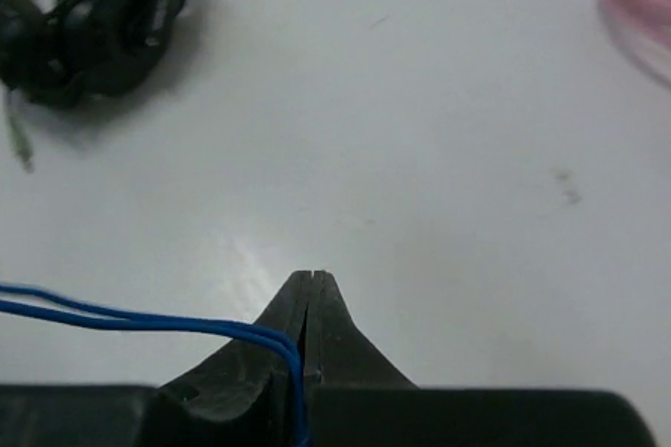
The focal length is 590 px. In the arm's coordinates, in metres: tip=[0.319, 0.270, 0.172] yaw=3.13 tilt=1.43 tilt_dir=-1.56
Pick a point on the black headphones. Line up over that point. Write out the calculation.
Black headphones: pixel (103, 36)
Where the gripper would land: (355, 425)
Offset right in the picture ≈ -0.147 m
Offset up in the picture ≈ 0.214 m
Picture right, in the arm's axes = (cos(yaw), sin(yaw)) = (cos(3.13), sin(3.13)) = (-1.000, 0.012)
Picture up, in the arm's axes = (-sin(yaw), cos(yaw)) = (-0.012, -1.000)
Move = offset right × picture right + offset up × picture up = -0.147 × (-1.000, 0.012) + 0.214 × (-0.012, -1.000) = (0.144, -0.216) m
New position = tip + move = (0.319, 0.270) + (0.144, -0.216) = (0.463, 0.054) m
Length of the move = √(0.144² + (-0.216)²) = 0.260 m
Already lined up (within 0.02 m)? 0.260 ≥ 0.02, so no
